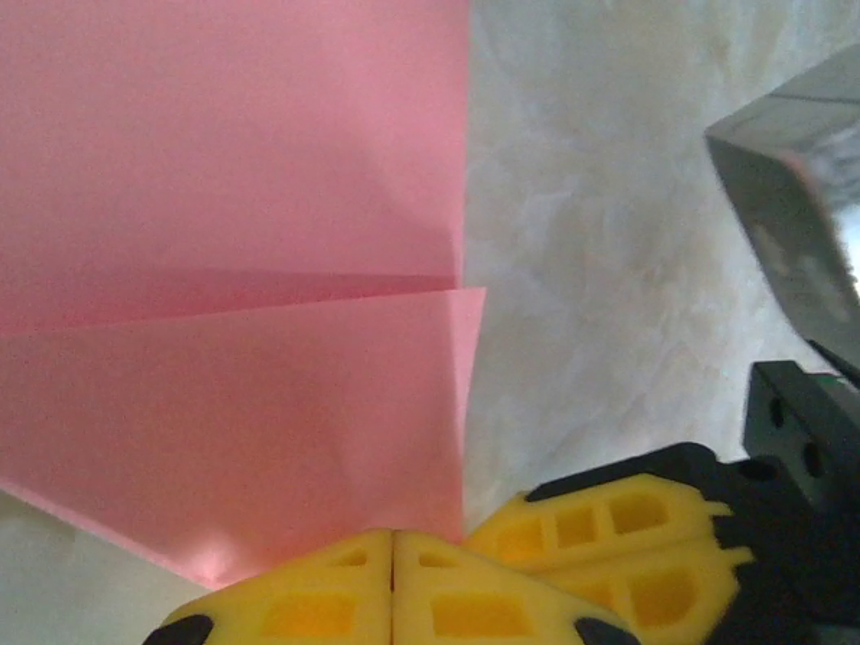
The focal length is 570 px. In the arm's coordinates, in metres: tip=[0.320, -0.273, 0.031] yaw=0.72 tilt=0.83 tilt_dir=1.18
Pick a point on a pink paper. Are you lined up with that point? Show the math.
Pink paper: pixel (207, 335)
Where the gripper would land if it went straight down: (343, 533)
Error right in the image ≈ -0.024 m
Error up in the image ≈ 0.037 m
Image right, in the arm's axes = (cos(yaw), sin(yaw)) = (cos(0.72), sin(0.72)) = (0.752, 0.659)
Image up, in the arm's axes = (-sin(yaw), cos(yaw)) = (-0.659, 0.752)
Move = error right × image right + error up × image up = -0.024 × (0.752, 0.659) + 0.037 × (-0.659, 0.752) = (-0.042, 0.012) m
Goal = tip + move = (0.320, -0.273) + (-0.042, 0.012) = (0.278, -0.261) m
Length of the move = √((-0.042)² + 0.012²) = 0.044 m
Lined up (within 0.02 m)? 0.044 ≥ 0.02, so no
